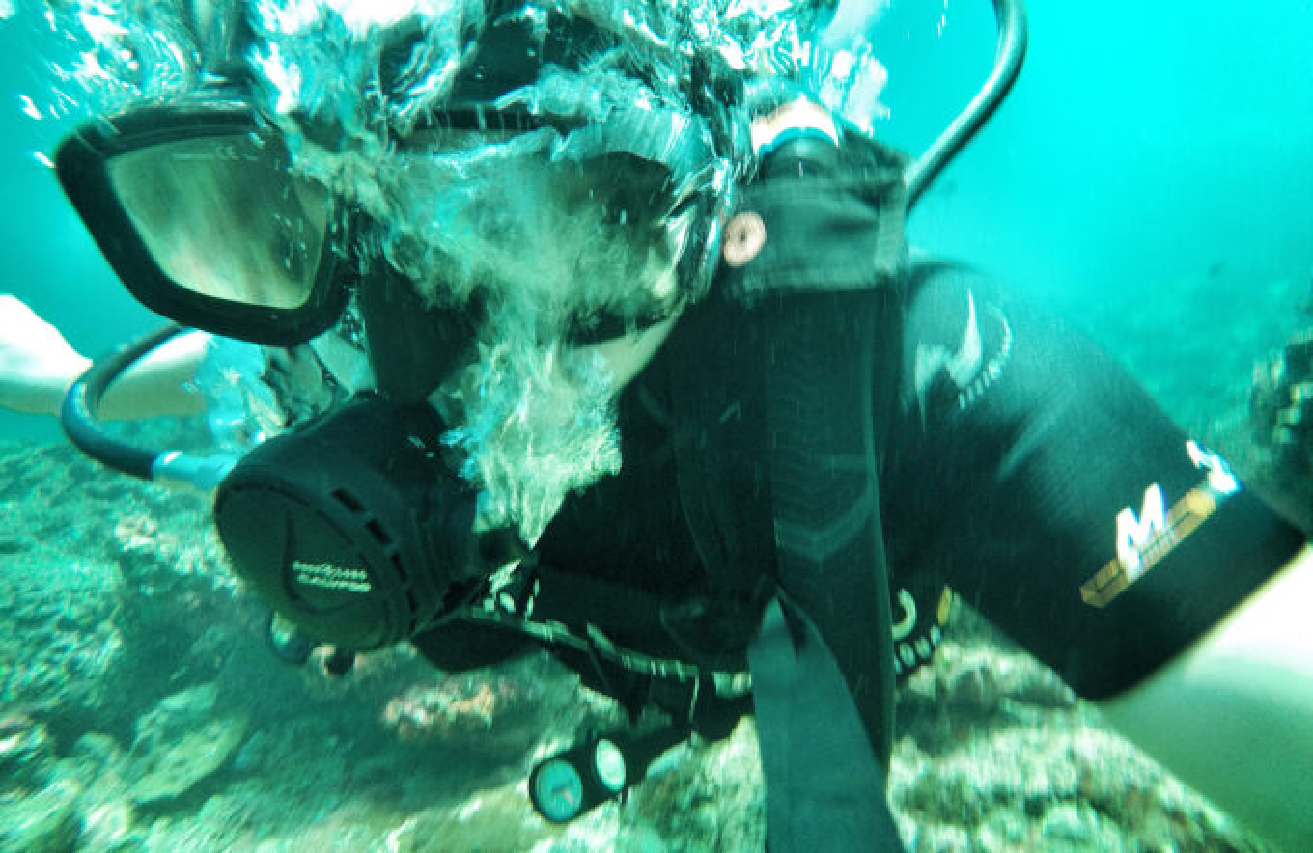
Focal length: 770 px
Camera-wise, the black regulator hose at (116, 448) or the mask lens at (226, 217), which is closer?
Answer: The mask lens is in front.
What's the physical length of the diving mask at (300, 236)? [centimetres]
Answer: Looks like 15.8 cm.
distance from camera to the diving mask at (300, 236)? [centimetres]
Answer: About 20.0 cm from the camera.
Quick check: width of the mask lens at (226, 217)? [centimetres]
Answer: Looks like 6.2 cm.
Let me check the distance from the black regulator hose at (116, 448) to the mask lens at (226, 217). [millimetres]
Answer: 113 mm
